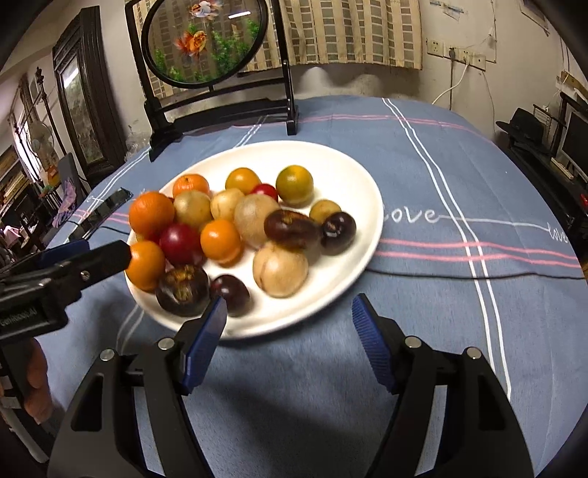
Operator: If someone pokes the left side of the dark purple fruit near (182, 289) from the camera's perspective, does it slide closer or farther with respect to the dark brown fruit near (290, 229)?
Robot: closer
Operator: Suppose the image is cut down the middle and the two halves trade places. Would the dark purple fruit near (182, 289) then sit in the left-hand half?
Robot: no
